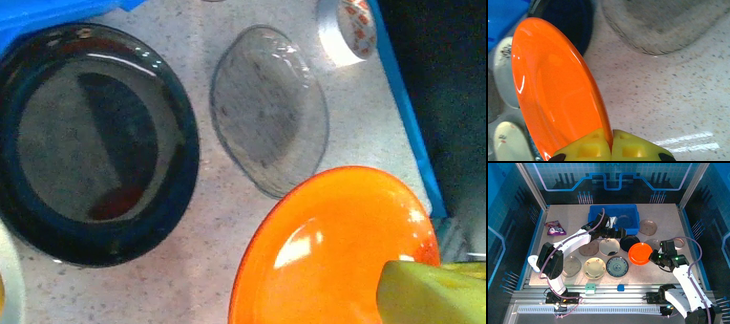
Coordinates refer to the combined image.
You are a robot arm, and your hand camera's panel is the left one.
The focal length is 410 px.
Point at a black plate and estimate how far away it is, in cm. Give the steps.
Pixel: (87, 143)
Edge pixels: (87, 23), (87, 265)
Span in pixels = 265 - 23 = 242 px
Real span ≈ 14.6 cm
Depth = focal length × real span / span in pixels = 410 × 14.6 / 242 = 24.7 cm
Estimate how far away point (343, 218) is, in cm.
23.8
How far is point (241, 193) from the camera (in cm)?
34.4
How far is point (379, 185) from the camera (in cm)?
23.5
